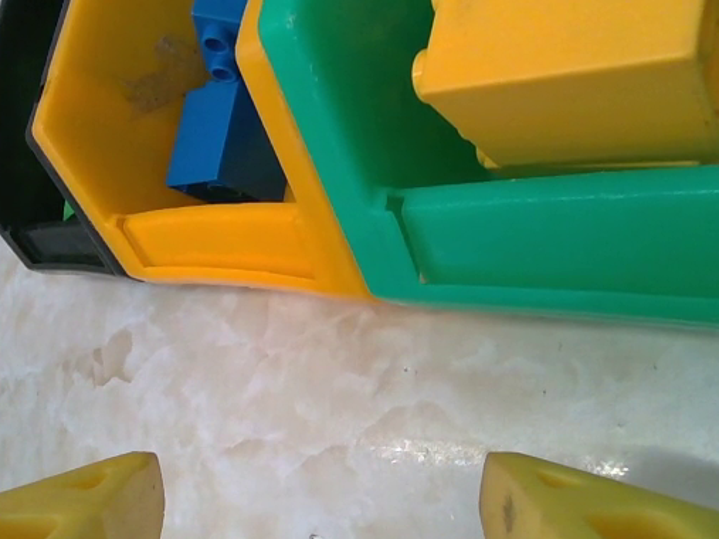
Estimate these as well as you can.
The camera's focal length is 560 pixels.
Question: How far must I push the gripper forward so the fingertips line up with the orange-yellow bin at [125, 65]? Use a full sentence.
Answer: For the fingertips to be even with the orange-yellow bin at [125, 65], the arm must advance 5.7 inches.

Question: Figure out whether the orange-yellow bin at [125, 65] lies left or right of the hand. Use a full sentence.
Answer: To reach the orange-yellow bin at [125, 65], the hand has to go left.

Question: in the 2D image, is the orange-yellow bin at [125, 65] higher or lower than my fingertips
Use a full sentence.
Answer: The orange-yellow bin at [125, 65] is higher in the 2D image.

